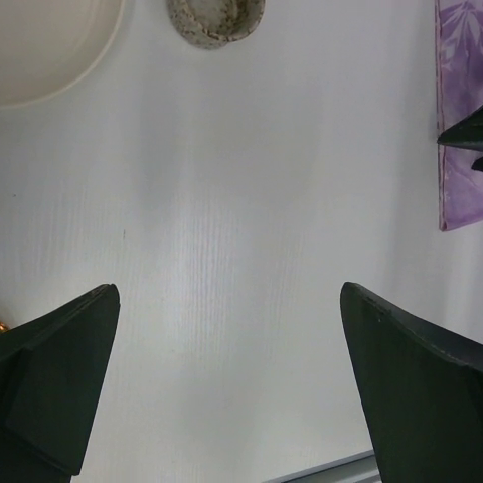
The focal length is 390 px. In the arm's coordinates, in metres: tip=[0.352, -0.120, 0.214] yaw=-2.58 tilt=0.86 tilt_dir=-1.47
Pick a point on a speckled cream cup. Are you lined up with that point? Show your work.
Speckled cream cup: at (210, 24)
Going straight down, the gripper lands at: (122, 240)
Error right in the image ≈ 0.078 m
Error up in the image ≈ 0.178 m
Image right, in the arm's axes = (cos(yaw), sin(yaw)) = (cos(-2.58), sin(-2.58)) = (-0.846, -0.533)
Image up, in the arm's axes = (-sin(yaw), cos(yaw)) = (0.533, -0.846)
Move = error right × image right + error up × image up = 0.078 × (-0.846, -0.533) + 0.178 × (0.533, -0.846) = (0.029, -0.192) m
New position = tip + move = (0.352, -0.120) + (0.029, -0.192) = (0.381, -0.312) m
Length of the move = √(0.029² + (-0.192)²) = 0.194 m
Lined up (within 0.02 m)? 0.194 ≥ 0.02, so no
